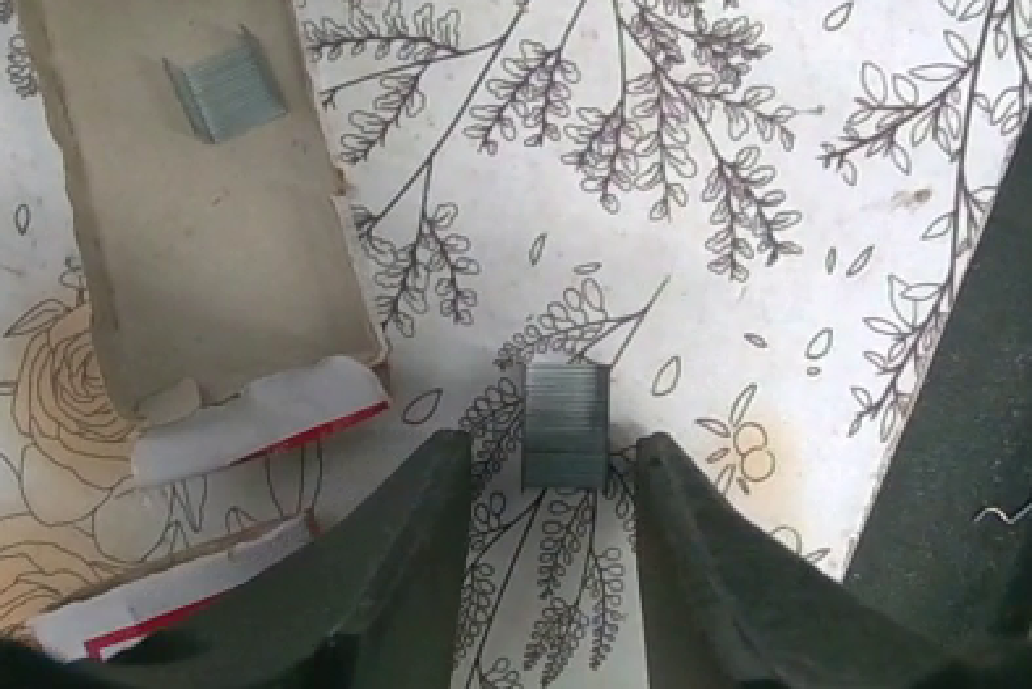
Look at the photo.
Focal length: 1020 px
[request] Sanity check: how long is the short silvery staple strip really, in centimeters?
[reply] 1.9 cm
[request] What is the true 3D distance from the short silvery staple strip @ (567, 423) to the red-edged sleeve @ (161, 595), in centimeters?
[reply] 6.0 cm
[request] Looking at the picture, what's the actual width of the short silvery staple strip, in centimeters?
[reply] 1.3 cm
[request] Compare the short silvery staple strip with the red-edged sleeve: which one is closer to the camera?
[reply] the red-edged sleeve
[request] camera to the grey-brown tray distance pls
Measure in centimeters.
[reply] 15.2 cm
